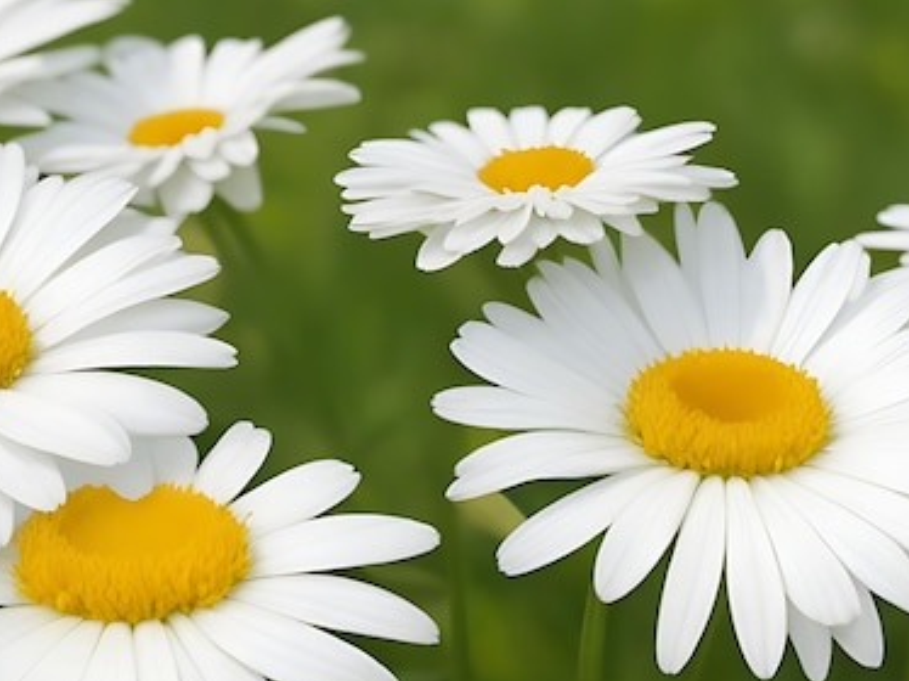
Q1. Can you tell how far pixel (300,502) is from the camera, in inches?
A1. 12.5

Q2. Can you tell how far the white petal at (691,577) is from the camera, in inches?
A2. 12.0

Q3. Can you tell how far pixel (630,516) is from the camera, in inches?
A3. 12.2

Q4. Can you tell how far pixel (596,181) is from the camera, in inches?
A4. 13.0

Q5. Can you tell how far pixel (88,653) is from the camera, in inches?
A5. 11.9

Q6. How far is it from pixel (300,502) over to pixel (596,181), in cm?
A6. 4.6

